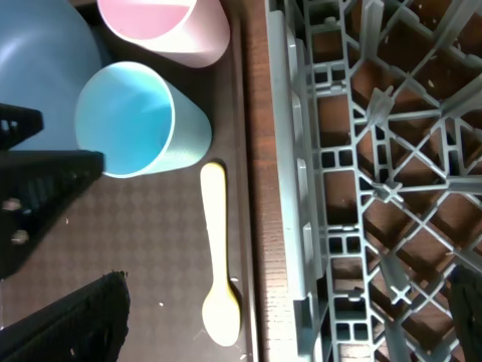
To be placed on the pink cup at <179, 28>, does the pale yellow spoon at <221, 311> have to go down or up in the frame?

Up.

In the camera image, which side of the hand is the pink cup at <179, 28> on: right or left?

Left.

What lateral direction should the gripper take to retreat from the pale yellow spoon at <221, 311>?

Right.

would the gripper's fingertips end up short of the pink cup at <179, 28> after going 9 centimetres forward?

Yes.

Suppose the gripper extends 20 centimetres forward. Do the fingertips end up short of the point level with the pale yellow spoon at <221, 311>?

No.

